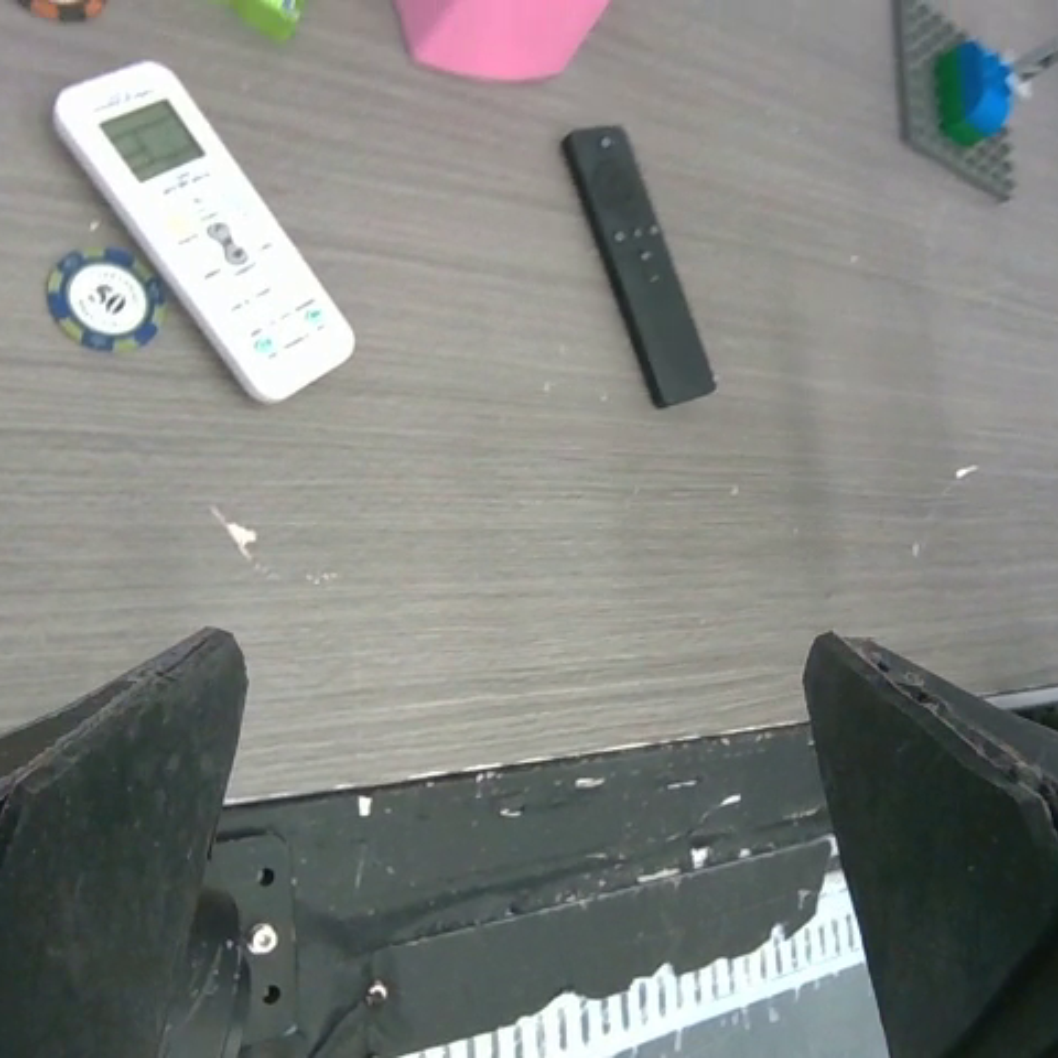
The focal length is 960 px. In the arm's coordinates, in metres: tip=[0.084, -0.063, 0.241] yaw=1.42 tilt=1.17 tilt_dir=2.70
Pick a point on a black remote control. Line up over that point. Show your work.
Black remote control: at (620, 219)
Going straight down, the gripper lands at: (180, 699)
Gap right in the picture ~ 0.198 m
Gap up in the picture ~ 0.252 m
Picture right, in the arm's axes = (cos(yaw), sin(yaw)) = (cos(1.42), sin(1.42)) = (0.150, 0.989)
Picture up, in the arm's axes = (-sin(yaw), cos(yaw)) = (-0.989, 0.150)
Move = gap right * picture right + gap up * picture up = 0.198 * (0.150, 0.989) + 0.252 * (-0.989, 0.150) = (-0.220, 0.234) m
New position = tip + move = (0.084, -0.063) + (-0.220, 0.234) = (-0.136, 0.171) m
Distance to move = sqrt((-0.220)**2 + 0.234**2) = 0.321 m
Lined up to begin with (within 0.02 m)? 0.321 >= 0.02, so no
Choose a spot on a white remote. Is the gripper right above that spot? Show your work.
White remote: at (135, 131)
Going straight down, the gripper lands at: (180, 699)
Gap right in the picture ~ -0.037 m
Gap up in the picture ~ 0.205 m
Picture right, in the arm's axes = (cos(yaw), sin(yaw)) = (cos(1.42), sin(1.42)) = (0.150, 0.989)
Picture up, in the arm's axes = (-sin(yaw), cos(yaw)) = (-0.989, 0.150)
Move = gap right * picture right + gap up * picture up = -0.037 * (0.150, 0.989) + 0.205 * (-0.989, 0.150) = (-0.208, -0.006) m
New position = tip + move = (0.084, -0.063) + (-0.208, -0.006) = (-0.124, -0.069) m
Distance to move = sqrt((-0.208)**2 + (-0.006)**2) = 0.208 m
Lined up (within 0.02 m)? 0.208 >= 0.02, so no
